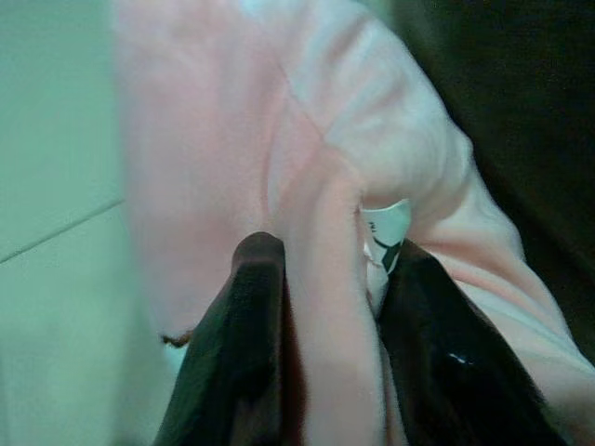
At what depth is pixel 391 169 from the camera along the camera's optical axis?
81mm

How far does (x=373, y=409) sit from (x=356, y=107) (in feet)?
0.243

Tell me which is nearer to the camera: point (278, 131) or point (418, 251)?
point (418, 251)

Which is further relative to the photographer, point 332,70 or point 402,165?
point 332,70

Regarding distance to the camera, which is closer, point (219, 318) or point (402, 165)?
point (219, 318)

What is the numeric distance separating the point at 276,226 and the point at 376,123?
0.038 metres

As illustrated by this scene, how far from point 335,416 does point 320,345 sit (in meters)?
0.011

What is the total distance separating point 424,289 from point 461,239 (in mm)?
62

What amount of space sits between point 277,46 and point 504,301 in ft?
0.337

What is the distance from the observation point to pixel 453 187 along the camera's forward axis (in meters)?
0.114

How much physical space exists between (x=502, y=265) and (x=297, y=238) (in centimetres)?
7.7

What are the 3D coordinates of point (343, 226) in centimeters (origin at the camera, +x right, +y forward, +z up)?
(0.8, 7.0, -0.1)

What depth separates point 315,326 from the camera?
6.6cm

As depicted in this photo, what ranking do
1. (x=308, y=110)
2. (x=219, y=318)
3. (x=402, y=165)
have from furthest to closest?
(x=308, y=110)
(x=402, y=165)
(x=219, y=318)

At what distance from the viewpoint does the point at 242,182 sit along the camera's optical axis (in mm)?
111

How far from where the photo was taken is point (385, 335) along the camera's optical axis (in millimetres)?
70

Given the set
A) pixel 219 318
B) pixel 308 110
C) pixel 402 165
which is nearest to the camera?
pixel 219 318

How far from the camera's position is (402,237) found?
0.069 metres

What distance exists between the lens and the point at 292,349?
0.067 meters

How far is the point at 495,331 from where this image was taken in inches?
2.49

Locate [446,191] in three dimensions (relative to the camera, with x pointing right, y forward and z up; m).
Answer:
(0.045, 0.113, 0.009)

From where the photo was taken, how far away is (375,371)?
64 mm

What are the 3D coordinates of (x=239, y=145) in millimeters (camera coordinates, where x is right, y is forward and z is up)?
(-18, 114, 23)
